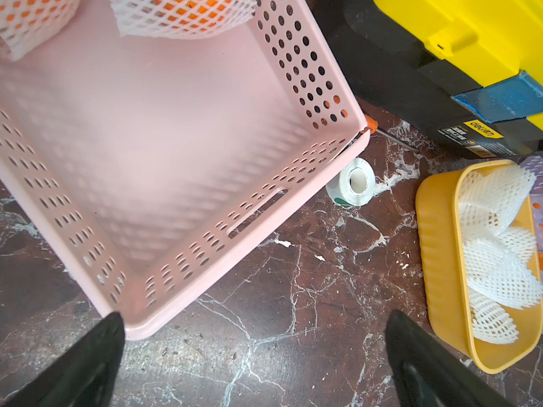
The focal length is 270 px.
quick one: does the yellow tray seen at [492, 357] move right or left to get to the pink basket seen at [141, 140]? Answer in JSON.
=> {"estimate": "left"}
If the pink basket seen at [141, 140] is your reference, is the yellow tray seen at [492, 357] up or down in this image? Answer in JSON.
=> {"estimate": "down"}
